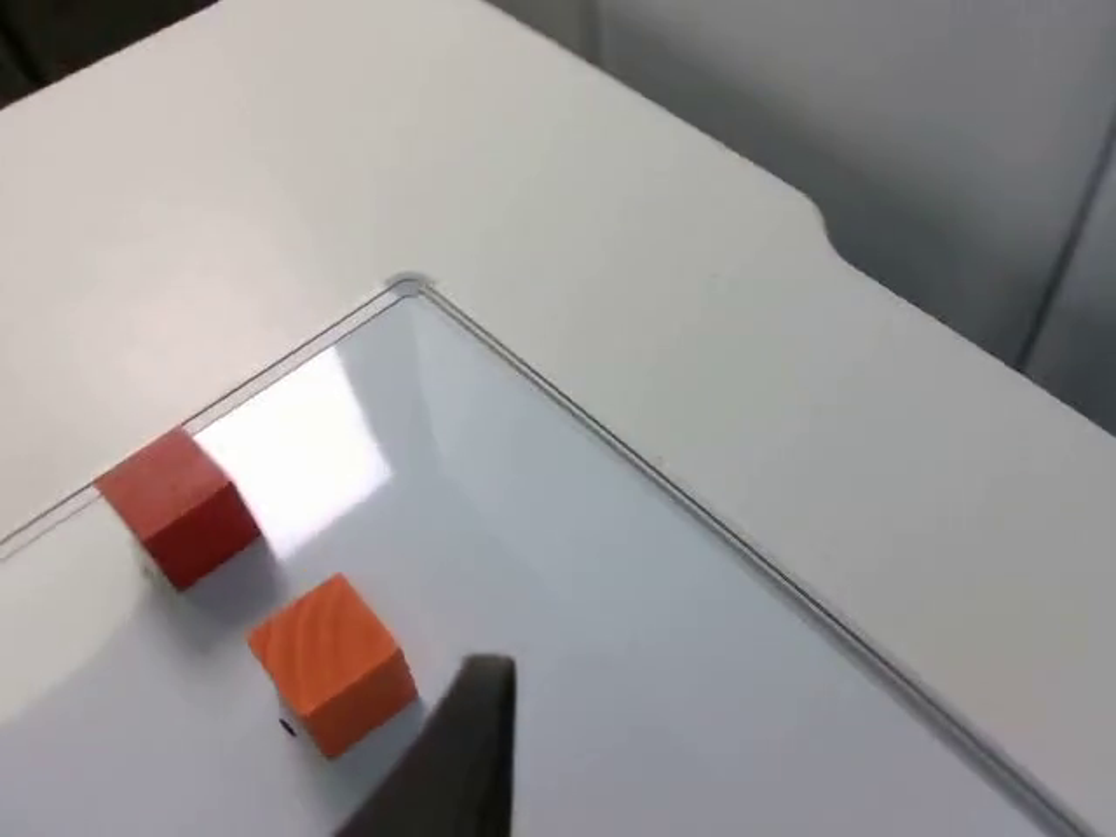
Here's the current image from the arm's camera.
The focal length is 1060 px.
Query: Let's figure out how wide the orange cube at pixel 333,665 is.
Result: 51mm
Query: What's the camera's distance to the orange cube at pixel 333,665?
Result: 444mm
